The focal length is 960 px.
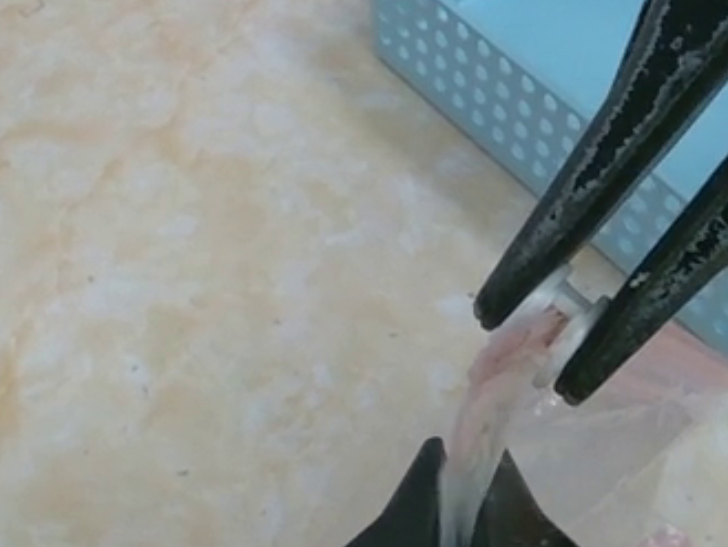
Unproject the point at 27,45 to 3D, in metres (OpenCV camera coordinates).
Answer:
(-0.183, -0.124, 0.555)

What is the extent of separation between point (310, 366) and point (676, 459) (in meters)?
0.17

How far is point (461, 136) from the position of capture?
51.7 centimetres

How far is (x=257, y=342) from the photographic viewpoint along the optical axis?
0.45 metres

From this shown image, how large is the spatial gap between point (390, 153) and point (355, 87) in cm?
5.1

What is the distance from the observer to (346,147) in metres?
0.51

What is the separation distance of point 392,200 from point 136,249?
0.13m

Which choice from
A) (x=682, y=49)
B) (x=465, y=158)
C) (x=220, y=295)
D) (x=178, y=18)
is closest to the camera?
(x=682, y=49)

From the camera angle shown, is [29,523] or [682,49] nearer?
[682,49]

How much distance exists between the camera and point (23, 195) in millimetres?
495

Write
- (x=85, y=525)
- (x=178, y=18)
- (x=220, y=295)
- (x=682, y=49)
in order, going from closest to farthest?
(x=682, y=49) → (x=85, y=525) → (x=220, y=295) → (x=178, y=18)

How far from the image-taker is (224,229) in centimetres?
48.2

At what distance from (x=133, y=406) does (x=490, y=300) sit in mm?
326

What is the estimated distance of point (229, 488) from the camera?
405mm

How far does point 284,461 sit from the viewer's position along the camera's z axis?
41.2 centimetres

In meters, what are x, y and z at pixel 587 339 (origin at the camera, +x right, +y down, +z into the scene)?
(0.030, 0.009, 0.124)

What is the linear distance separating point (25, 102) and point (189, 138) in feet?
0.29

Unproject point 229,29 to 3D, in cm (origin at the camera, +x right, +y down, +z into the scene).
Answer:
(-7.5, -13.7, 56.3)

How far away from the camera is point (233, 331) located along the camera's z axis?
0.45m

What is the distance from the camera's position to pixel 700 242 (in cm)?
11.1

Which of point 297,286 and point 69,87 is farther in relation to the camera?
point 69,87

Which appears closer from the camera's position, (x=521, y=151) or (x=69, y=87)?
(x=521, y=151)

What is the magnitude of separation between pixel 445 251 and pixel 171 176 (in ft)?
0.48
